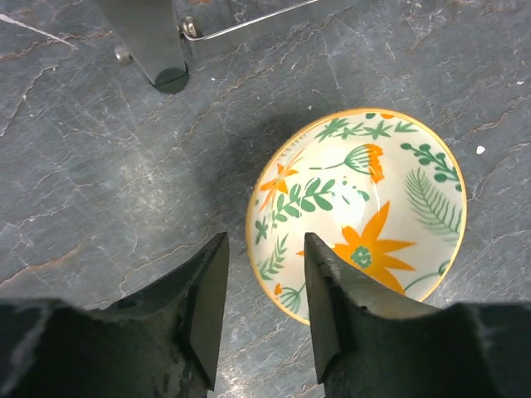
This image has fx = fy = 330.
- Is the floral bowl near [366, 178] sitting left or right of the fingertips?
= right
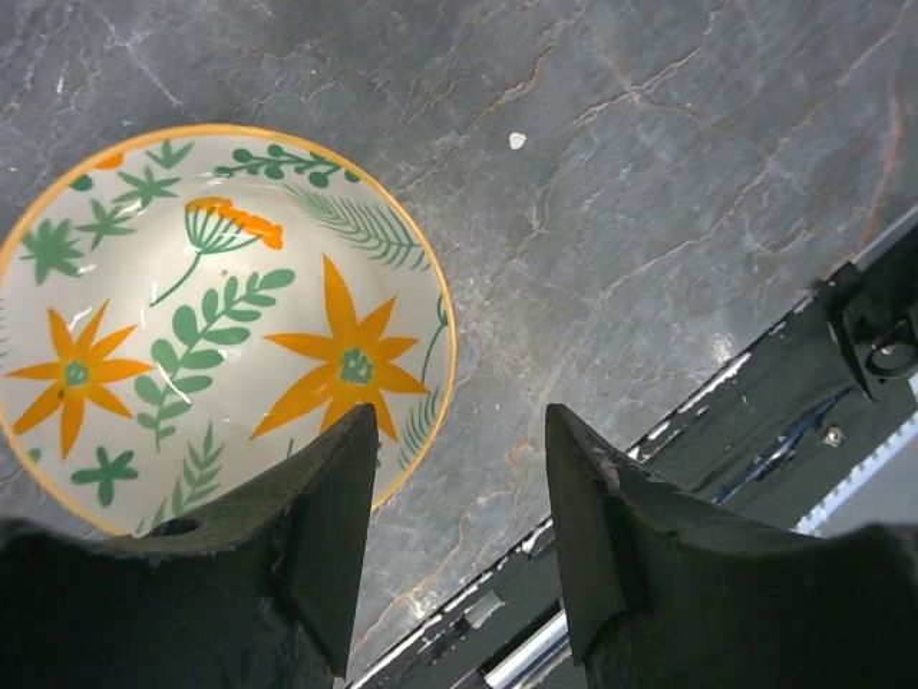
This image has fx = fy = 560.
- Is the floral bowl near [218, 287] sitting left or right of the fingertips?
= left
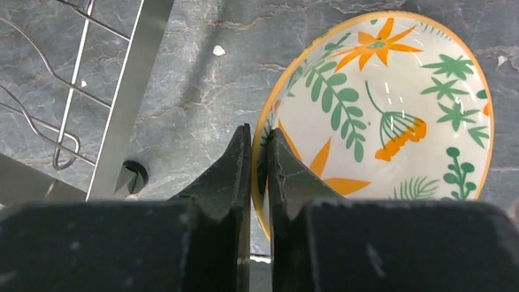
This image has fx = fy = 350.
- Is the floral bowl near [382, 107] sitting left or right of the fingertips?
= right
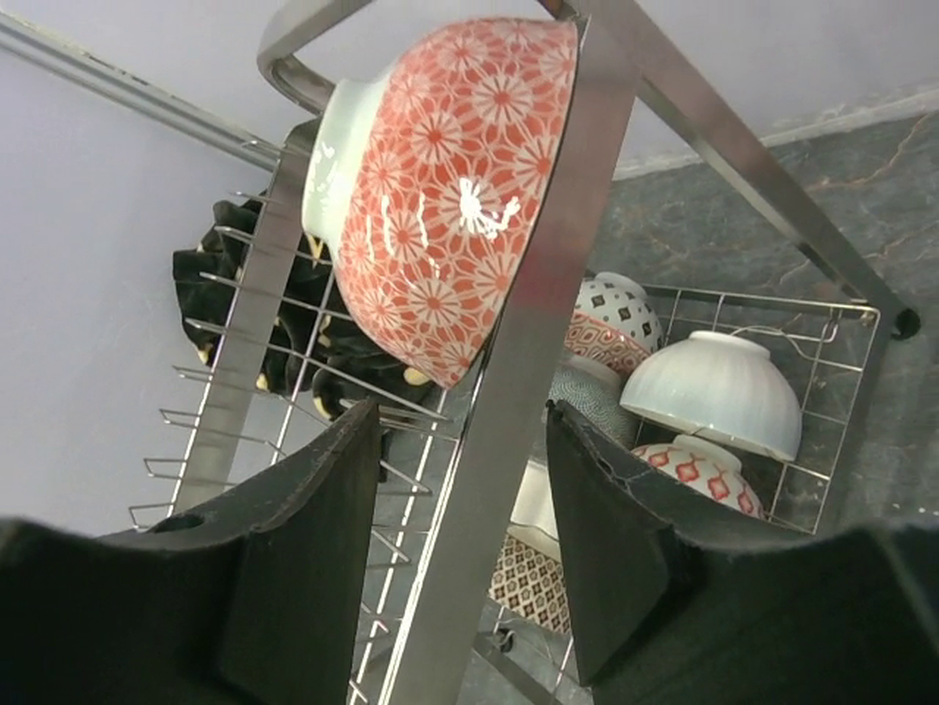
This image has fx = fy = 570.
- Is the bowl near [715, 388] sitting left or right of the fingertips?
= right
